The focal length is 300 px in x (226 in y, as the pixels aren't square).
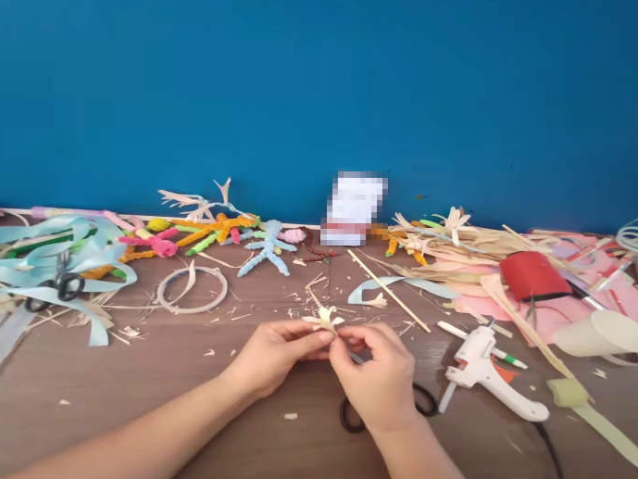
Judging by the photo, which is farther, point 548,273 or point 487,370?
point 548,273

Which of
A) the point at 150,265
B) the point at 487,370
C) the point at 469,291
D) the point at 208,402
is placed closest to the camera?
the point at 208,402

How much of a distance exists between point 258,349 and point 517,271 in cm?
40.7

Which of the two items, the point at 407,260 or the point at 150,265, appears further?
the point at 407,260

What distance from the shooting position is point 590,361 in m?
0.419

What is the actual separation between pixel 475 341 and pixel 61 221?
1.894ft

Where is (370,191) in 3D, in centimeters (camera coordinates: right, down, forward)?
(7.3, -9.1, 44.0)

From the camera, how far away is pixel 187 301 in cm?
37.1

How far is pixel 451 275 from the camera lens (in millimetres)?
473

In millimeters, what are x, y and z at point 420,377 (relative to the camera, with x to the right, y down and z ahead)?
(122, 223, 360)

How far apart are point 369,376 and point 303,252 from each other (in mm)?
262

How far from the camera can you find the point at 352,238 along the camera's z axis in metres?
0.494

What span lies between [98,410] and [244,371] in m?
0.151

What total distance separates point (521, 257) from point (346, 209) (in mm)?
291

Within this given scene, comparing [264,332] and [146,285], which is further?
[146,285]

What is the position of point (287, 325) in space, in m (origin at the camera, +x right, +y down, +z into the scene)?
(-0.034, 0.120, 0.308)

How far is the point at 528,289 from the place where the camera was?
439 mm

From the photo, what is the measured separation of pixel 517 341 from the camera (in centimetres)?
42.5

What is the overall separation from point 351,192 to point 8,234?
46.9 cm

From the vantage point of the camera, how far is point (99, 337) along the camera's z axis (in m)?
0.317

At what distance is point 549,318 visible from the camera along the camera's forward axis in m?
0.461

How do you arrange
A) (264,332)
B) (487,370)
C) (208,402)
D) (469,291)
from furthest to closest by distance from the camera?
(469,291), (487,370), (264,332), (208,402)

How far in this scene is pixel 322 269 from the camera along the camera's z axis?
0.457 meters
